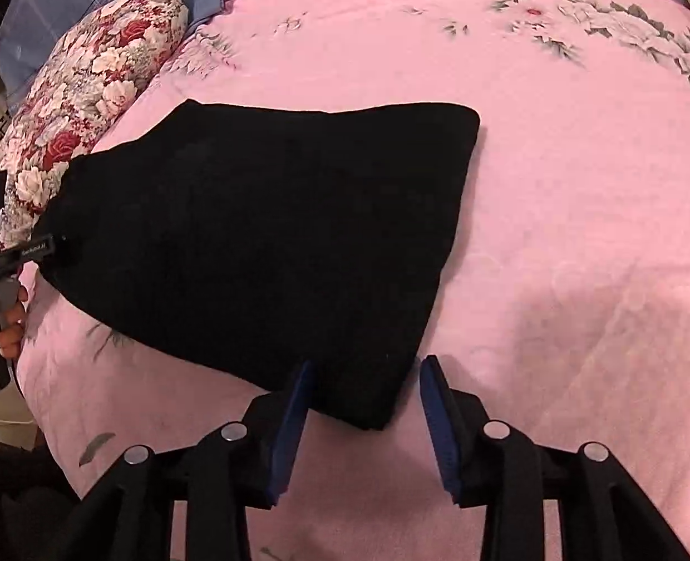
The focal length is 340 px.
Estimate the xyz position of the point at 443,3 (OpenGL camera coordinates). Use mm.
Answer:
(109, 329, -294)

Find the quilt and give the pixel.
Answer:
(93, 68)

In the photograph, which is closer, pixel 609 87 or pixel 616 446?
pixel 616 446

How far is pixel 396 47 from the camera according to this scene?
10.71 inches

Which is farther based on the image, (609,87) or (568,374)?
(609,87)

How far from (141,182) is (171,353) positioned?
17.8 centimetres

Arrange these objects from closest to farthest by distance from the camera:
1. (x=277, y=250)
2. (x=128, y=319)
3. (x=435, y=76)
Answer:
(x=277, y=250) < (x=128, y=319) < (x=435, y=76)

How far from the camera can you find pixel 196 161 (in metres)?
0.234

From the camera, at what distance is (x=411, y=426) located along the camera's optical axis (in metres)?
0.118

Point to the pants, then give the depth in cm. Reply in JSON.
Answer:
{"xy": [272, 229], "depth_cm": 17.2}

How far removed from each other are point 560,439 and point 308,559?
0.342 ft

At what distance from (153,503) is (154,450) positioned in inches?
4.15

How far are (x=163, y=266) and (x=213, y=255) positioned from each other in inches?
1.66

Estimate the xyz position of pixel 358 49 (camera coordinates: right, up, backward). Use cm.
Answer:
(1.0, 23.3, -29.0)

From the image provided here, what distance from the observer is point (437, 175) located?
159mm

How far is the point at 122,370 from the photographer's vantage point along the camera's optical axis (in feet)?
0.567

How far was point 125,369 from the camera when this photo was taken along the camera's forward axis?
0.565ft

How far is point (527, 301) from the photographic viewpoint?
0.129 m

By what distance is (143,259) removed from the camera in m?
0.200
